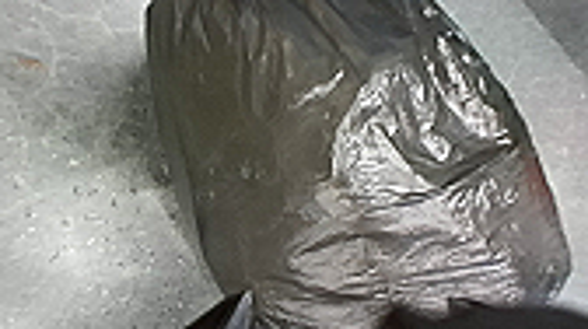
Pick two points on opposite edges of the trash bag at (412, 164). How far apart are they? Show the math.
True size ≈ 21.6 cm
Endpoints: (187, 164), (537, 164)
Size in pixels = 537 − 187 = 350 px
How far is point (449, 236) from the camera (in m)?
0.166
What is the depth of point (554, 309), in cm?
7.8
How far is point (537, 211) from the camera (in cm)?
19.7
